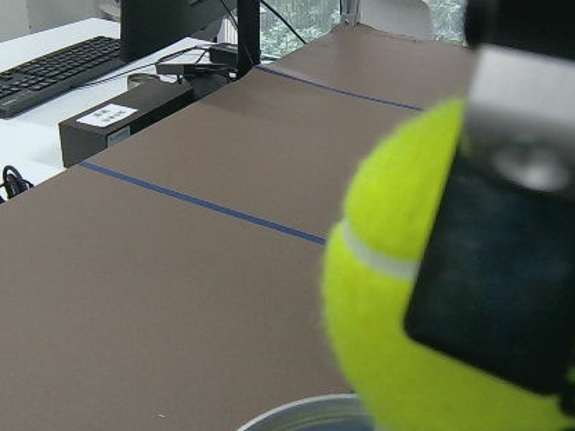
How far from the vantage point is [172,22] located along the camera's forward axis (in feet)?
3.32

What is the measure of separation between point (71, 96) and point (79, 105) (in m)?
0.05

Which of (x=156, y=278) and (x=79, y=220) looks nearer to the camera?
(x=156, y=278)

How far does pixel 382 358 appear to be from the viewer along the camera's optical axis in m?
0.10

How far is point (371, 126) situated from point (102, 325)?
485mm

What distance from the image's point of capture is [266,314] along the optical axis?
1.704 feet

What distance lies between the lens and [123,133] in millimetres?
906

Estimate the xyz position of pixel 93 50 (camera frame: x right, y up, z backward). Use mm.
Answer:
(-402, 343, -1332)

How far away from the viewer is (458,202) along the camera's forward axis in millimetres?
87

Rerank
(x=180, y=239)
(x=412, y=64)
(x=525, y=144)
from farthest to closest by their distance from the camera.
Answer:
(x=412, y=64)
(x=180, y=239)
(x=525, y=144)

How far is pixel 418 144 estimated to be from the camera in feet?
0.34

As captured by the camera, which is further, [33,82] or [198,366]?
[33,82]

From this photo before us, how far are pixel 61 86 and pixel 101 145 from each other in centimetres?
34.0

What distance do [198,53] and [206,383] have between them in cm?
102.2

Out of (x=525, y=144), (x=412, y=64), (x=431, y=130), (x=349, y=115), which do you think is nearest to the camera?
(x=525, y=144)

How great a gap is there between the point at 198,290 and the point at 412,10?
1.70 meters

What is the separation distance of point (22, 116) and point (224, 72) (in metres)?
0.35

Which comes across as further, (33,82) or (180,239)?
(33,82)

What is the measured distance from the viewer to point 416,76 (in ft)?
3.47

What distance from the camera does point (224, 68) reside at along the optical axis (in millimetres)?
1201

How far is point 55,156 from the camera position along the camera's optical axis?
36.97 inches

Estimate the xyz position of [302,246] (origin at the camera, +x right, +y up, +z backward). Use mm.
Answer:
(14, -29, -605)

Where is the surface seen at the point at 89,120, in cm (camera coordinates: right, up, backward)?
(-27.8, 13.3, -90.8)
